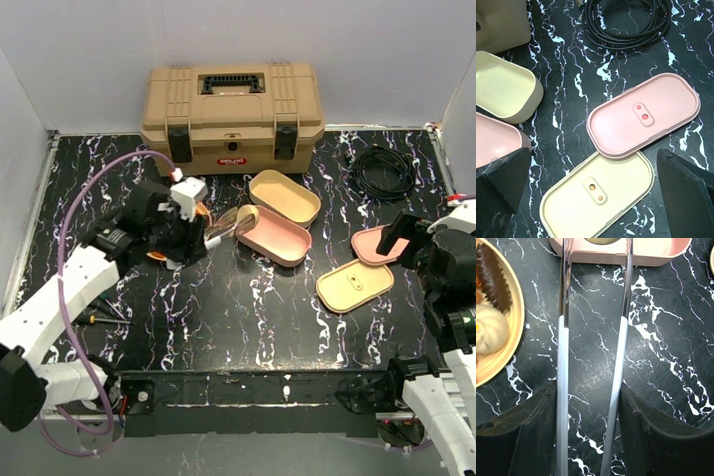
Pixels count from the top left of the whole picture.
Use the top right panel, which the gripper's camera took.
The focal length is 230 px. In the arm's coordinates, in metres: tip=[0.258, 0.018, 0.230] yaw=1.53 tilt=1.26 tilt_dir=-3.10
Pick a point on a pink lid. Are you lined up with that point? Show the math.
Pink lid: at (643, 114)
Spot straight below the gripper: (629, 188)
Offset right in the image ≈ 0.029 m
Offset up in the image ≈ 0.116 m
Image right, in the arm's axes = (cos(yaw), sin(yaw)) = (cos(1.53), sin(1.53)) = (0.041, 0.999)
Image up, in the arm's axes = (-sin(yaw), cos(yaw)) = (-0.999, 0.041)
Move = offset right · image right + offset up · image up = 0.029 · (0.041, 0.999) + 0.116 · (-0.999, 0.041) = (-0.115, 0.034) m
Target = tip + move = (0.258, 0.018) + (-0.115, 0.034) = (0.143, 0.052) m
Length of the move = √((-0.115)² + 0.034²) = 0.120 m
Lined up (within 0.02 m)? 0.120 ≥ 0.02, so no
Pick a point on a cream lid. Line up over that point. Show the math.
Cream lid: at (598, 205)
Spot straight below the gripper: (629, 188)
Offset right in the image ≈ -0.048 m
Offset up in the image ≈ -0.024 m
Image right, in the arm's axes = (cos(yaw), sin(yaw)) = (cos(1.53), sin(1.53)) = (0.041, 0.999)
Image up, in the arm's axes = (-sin(yaw), cos(yaw)) = (-0.999, 0.041)
Move = offset right · image right + offset up · image up = -0.048 · (0.041, 0.999) + (-0.024) · (-0.999, 0.041) = (0.022, -0.049) m
Target = tip + move = (0.258, 0.018) + (0.022, -0.049) = (0.280, -0.031) m
Length of the move = √(0.022² + (-0.049)²) = 0.054 m
Lined up before moving (within 0.02 m)? 0.054 ≥ 0.02, so no
